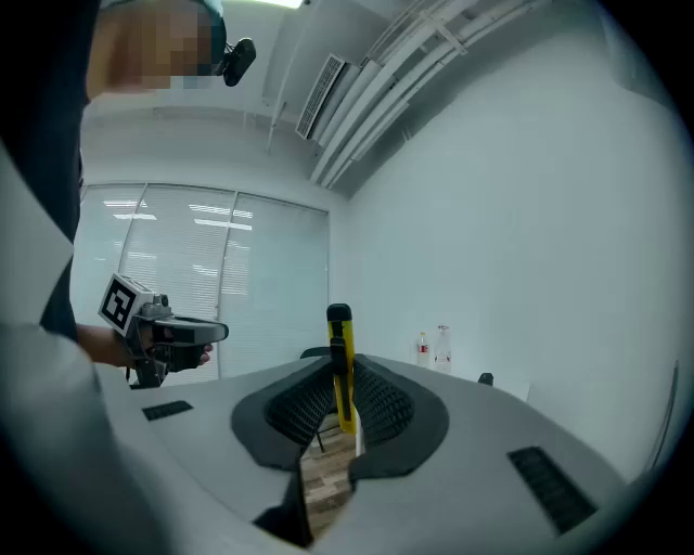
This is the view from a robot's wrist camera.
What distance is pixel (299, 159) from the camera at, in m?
2.0
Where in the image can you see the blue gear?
Not in view.
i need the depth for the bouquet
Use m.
Bouquet not found.
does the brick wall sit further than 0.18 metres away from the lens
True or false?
No brick wall in view.
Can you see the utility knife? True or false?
True.
